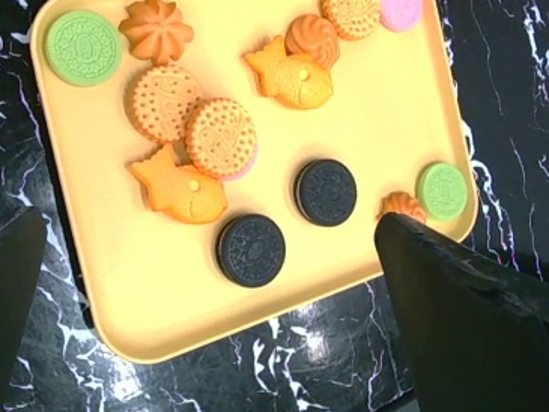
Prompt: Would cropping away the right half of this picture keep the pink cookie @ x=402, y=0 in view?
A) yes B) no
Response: B

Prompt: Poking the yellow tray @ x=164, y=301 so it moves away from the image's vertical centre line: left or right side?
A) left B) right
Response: B

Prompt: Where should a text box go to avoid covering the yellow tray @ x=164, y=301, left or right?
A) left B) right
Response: B

